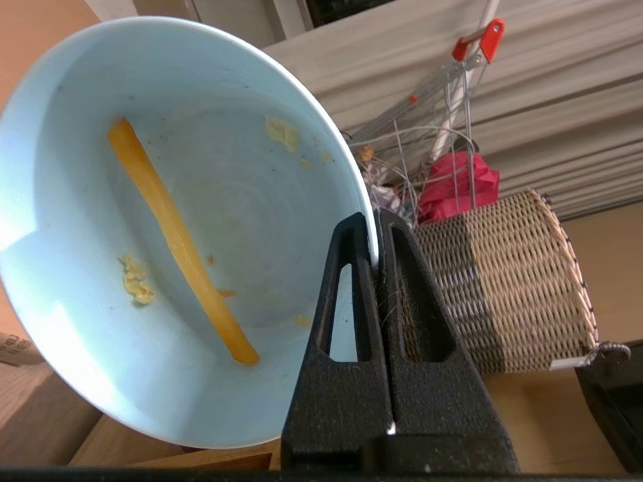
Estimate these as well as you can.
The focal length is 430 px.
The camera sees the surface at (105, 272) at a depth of 16.5 cm.
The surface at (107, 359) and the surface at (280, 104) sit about 10.7 cm from each other.
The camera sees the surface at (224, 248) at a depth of 17.7 cm.
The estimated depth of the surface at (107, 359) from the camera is 15.4 cm.
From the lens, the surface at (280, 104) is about 14.1 cm away.
